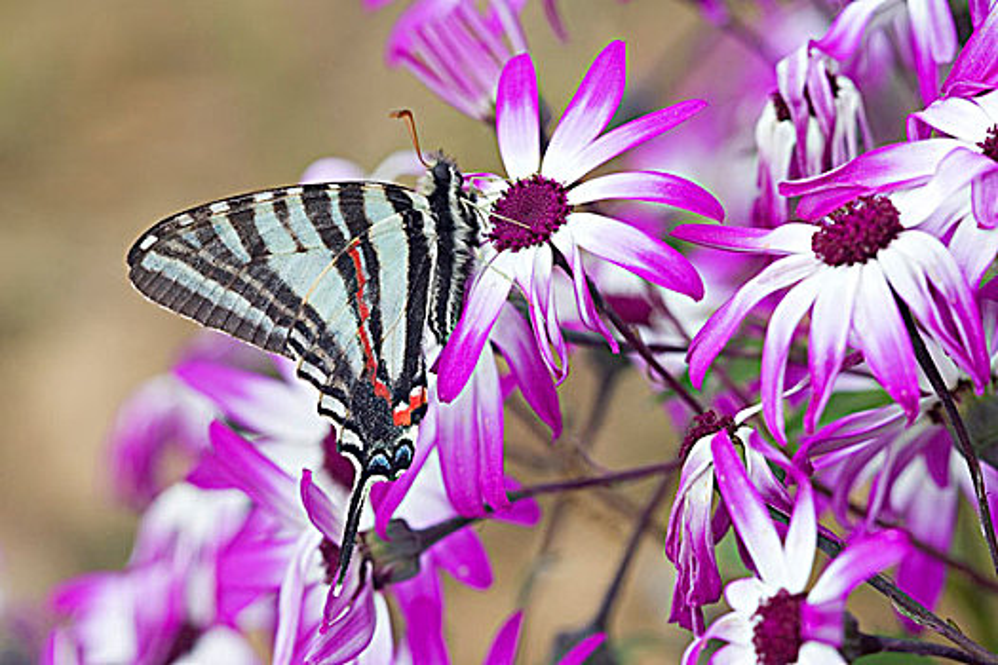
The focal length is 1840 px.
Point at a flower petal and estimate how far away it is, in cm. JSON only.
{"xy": [782, 348], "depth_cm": 22.1}
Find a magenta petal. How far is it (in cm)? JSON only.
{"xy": [879, 168], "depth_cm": 22.3}
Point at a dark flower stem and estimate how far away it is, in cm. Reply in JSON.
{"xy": [550, 489], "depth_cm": 26.1}
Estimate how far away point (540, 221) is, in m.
0.25
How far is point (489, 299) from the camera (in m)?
0.25
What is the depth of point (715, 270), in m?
0.33
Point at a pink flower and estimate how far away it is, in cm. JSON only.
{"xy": [561, 217], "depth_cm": 25.3}
